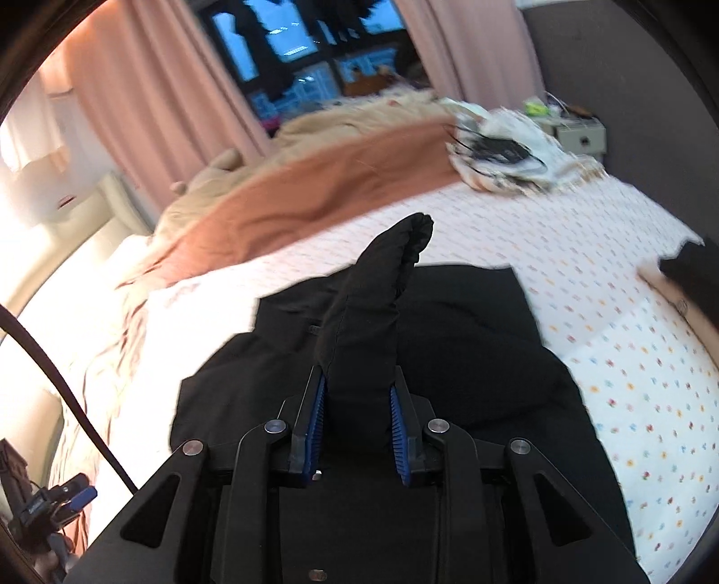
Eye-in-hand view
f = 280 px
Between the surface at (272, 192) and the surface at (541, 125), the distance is 114 centimetres.
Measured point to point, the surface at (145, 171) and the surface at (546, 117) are 201 centimetres apart.
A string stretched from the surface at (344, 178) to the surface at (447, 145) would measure 26 centimetres.
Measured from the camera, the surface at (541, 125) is 80 centimetres away.
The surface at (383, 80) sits 146 centimetres from the camera.
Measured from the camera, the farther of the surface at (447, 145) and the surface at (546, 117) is the surface at (546, 117).
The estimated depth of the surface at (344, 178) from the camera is 57 centimetres.
